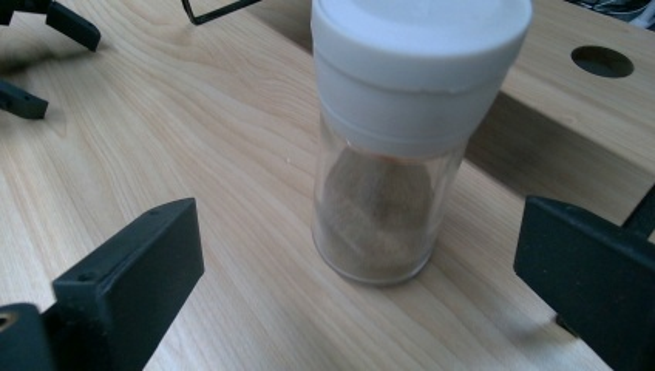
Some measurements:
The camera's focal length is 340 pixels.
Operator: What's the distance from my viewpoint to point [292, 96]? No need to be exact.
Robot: About 26 cm.
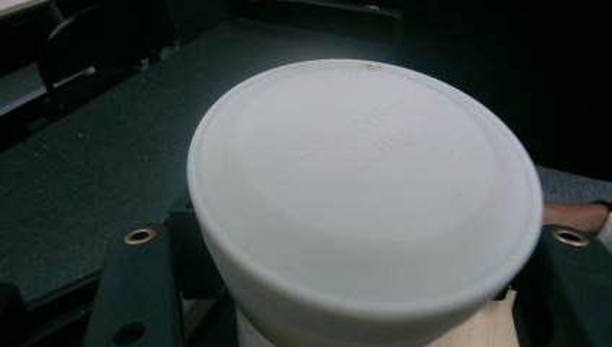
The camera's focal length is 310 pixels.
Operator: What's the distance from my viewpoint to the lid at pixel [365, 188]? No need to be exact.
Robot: About 7 cm.
